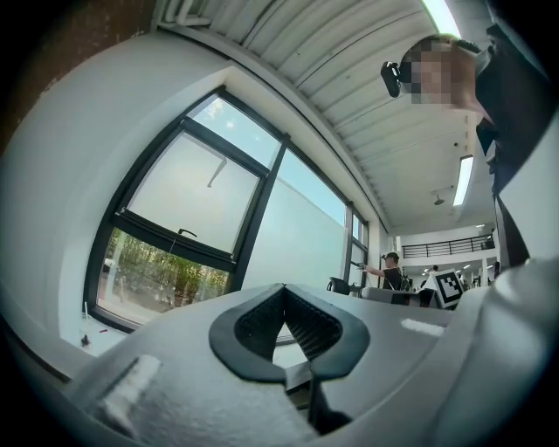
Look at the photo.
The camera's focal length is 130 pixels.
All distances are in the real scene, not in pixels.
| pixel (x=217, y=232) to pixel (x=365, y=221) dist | 116.9 inches |
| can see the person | yes |
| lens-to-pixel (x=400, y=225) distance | 114.2 inches |
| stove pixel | can't see any stove |
